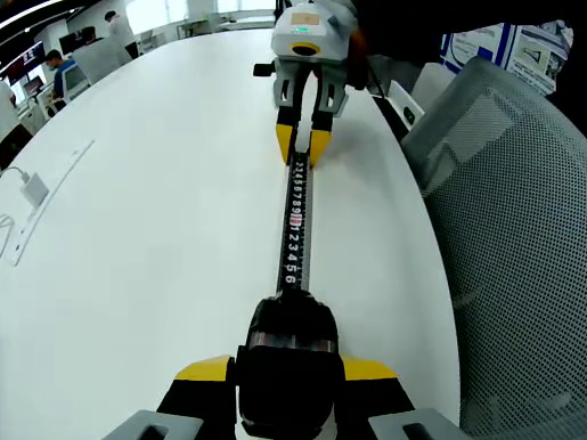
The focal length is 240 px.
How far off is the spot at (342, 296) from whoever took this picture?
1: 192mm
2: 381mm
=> 1
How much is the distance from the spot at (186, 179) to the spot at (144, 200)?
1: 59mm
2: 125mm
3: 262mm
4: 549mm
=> 1
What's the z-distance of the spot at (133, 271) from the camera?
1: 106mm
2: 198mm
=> 2
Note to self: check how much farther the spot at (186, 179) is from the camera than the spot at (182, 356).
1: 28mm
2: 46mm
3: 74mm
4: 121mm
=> 4
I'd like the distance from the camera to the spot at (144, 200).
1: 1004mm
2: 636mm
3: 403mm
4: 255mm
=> 4
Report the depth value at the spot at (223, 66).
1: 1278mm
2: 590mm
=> 2
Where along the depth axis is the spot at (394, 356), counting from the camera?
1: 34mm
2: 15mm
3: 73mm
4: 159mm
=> 4
